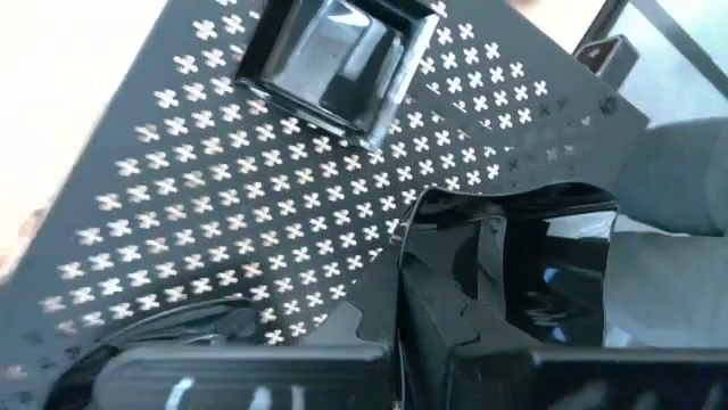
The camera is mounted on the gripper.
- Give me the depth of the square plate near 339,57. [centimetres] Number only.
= 15.9
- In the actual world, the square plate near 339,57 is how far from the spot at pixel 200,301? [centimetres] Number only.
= 12.3
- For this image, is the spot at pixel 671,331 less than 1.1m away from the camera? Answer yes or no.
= Yes.
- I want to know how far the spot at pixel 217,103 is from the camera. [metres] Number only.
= 0.153
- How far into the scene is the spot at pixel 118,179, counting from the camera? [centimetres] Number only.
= 15.0
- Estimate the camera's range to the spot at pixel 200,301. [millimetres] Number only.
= 162
